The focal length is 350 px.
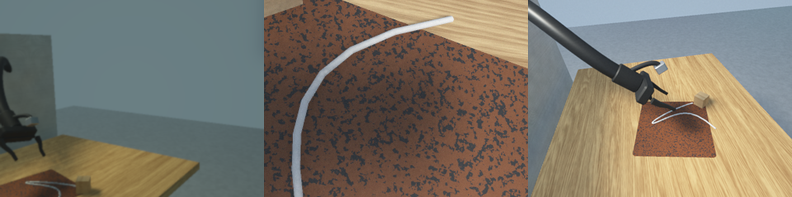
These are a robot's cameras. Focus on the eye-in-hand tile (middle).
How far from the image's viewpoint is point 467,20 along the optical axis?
266mm

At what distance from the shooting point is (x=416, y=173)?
210 millimetres

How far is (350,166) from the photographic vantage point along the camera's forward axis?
0.20 m

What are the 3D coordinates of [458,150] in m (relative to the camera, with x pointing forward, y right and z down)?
(0.222, 0.039, 0.033)

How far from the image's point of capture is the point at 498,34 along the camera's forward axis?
26.7cm

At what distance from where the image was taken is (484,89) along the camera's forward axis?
0.24m

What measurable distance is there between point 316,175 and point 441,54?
4.68 inches

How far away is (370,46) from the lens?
0.24 metres

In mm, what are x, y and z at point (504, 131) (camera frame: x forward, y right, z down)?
(235, 72, 22)

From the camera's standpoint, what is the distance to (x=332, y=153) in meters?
0.20

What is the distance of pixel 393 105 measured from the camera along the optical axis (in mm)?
223

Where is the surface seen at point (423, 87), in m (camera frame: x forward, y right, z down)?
(0.234, 0.018, -0.008)

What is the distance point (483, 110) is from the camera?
0.24 metres
